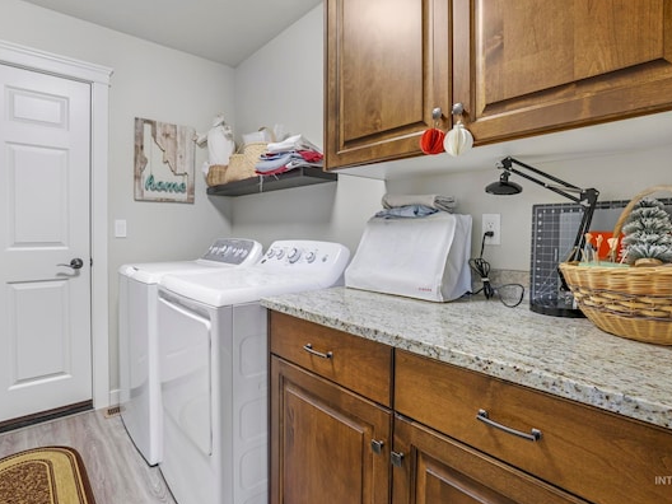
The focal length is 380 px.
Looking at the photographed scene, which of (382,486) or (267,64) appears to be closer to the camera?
(382,486)

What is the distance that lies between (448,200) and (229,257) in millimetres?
1397

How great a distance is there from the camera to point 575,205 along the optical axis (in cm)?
116

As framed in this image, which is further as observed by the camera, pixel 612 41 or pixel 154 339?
pixel 154 339

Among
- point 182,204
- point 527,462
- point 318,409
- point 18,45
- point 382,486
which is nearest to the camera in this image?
point 527,462

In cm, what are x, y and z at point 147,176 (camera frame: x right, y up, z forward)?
(-130, 52, 262)

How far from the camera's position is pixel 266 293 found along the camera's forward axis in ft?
4.52

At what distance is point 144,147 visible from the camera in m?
2.59

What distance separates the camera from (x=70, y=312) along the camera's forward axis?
7.82 feet

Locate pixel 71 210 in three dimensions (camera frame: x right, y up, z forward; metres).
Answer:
(-1.64, 0.26, 2.37)

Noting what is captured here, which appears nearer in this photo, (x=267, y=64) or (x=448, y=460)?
(x=448, y=460)

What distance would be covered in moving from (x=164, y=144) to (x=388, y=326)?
237 centimetres

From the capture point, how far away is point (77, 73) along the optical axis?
232cm

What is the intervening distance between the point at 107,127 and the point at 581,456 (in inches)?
112

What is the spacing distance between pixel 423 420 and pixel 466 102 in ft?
2.70

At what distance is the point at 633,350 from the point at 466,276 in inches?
24.9

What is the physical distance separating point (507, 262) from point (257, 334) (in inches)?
36.5

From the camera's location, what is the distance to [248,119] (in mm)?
2805

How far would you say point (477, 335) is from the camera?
0.87 meters

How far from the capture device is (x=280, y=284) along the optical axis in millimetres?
1471

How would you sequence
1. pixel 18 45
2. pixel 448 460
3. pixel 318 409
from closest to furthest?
pixel 448 460 < pixel 318 409 < pixel 18 45

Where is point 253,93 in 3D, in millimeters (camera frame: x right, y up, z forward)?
(-594, 1148, 2747)

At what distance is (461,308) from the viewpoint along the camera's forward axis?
1188mm
